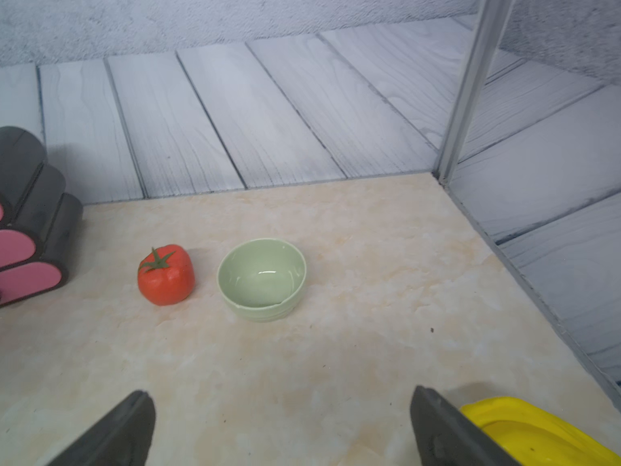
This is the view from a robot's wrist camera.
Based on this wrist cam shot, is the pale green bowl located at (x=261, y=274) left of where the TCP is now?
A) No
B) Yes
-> B
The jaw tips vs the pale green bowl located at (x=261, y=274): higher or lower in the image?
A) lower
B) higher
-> A
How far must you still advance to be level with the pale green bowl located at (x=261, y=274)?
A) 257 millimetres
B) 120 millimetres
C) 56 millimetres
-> A
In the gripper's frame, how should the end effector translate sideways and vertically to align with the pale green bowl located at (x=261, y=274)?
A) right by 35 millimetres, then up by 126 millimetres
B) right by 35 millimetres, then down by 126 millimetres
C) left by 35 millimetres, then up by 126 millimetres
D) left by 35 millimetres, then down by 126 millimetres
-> D
